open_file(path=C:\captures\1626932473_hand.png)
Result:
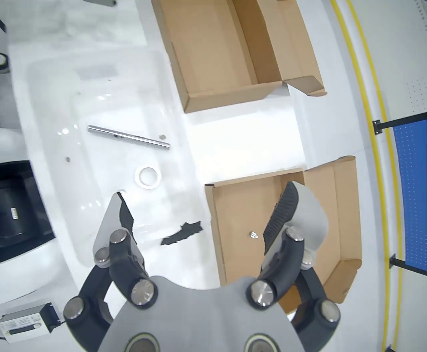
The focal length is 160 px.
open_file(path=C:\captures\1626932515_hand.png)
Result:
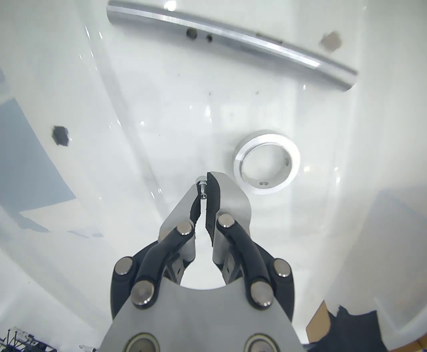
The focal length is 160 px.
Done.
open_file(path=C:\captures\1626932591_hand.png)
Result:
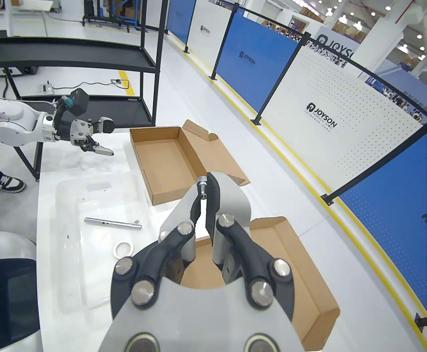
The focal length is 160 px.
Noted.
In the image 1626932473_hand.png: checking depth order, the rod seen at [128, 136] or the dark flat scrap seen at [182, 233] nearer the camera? It's the dark flat scrap.
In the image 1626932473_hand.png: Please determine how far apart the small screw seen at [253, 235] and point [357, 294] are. Roughly 1.824 metres in a straight line.
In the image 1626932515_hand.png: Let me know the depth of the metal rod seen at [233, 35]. About 0.092 metres from the camera.
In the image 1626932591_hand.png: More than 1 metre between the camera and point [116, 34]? yes
